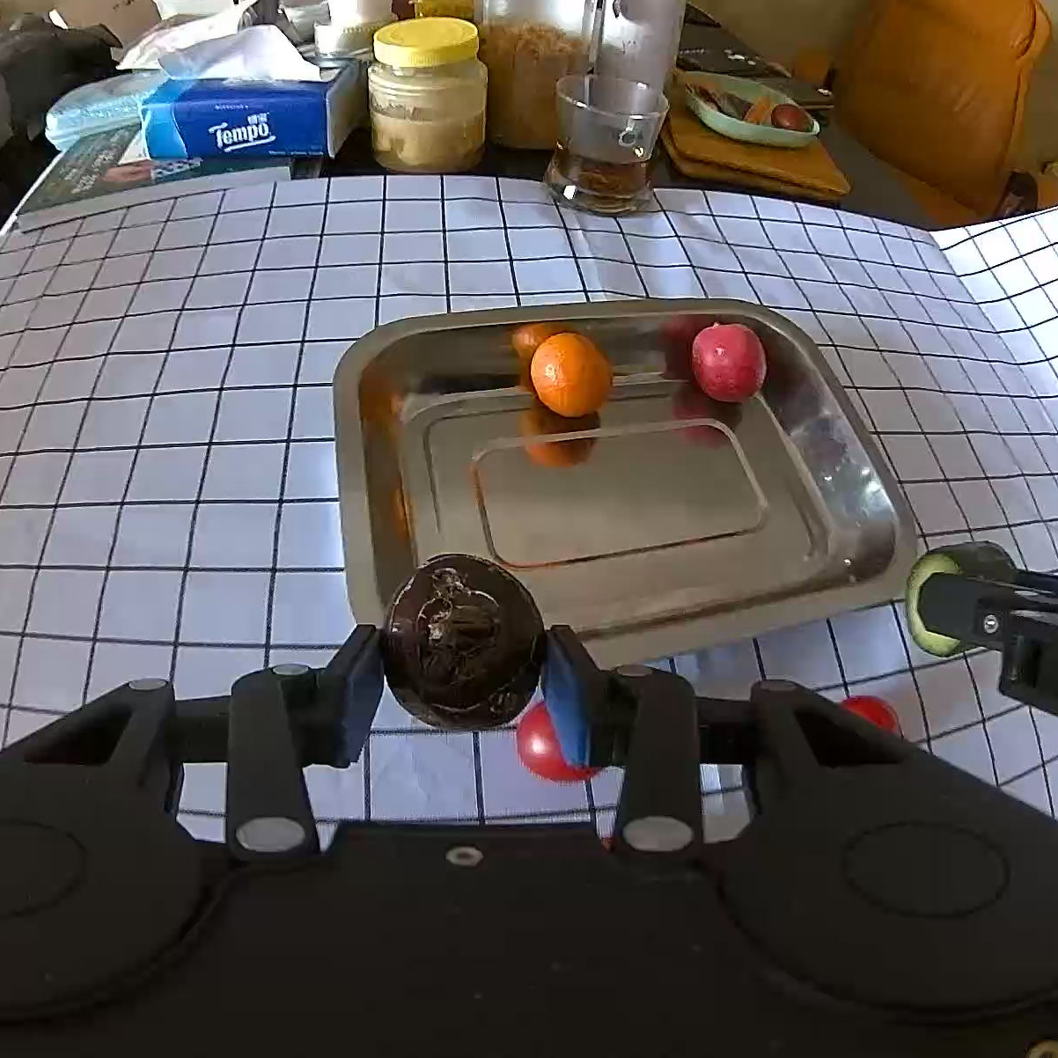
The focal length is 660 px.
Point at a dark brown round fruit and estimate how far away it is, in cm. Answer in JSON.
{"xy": [463, 638], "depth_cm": 14.1}
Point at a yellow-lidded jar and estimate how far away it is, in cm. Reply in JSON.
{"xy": [428, 95], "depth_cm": 40.1}
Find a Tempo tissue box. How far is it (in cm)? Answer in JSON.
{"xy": [250, 121], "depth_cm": 42.0}
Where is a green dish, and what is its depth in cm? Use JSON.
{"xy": [752, 113], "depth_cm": 49.2}
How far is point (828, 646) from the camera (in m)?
0.26
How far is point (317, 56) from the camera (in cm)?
46.1
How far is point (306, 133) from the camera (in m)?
0.43
